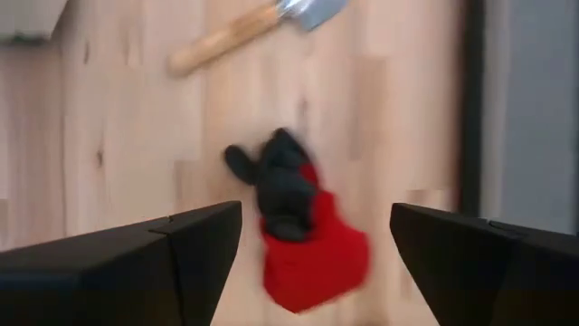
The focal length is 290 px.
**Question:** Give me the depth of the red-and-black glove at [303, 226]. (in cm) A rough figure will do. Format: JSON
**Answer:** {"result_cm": 19}

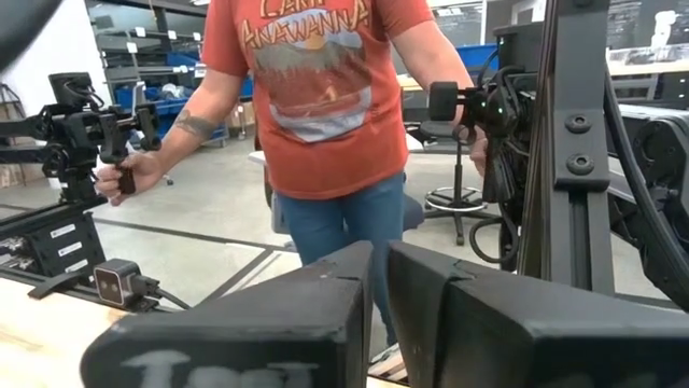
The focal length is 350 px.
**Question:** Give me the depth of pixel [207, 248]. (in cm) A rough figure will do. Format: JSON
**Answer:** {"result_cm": 259}

